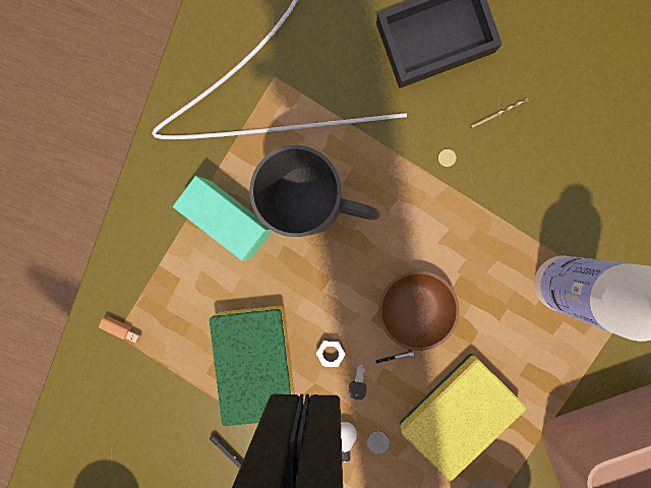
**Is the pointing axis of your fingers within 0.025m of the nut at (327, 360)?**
No.

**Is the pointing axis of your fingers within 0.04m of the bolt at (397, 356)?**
No.

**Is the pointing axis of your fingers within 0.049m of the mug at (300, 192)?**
No.

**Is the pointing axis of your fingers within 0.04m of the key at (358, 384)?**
No.

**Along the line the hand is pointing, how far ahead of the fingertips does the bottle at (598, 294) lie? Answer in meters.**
About 0.189m.

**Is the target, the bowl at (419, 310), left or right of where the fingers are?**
Right.

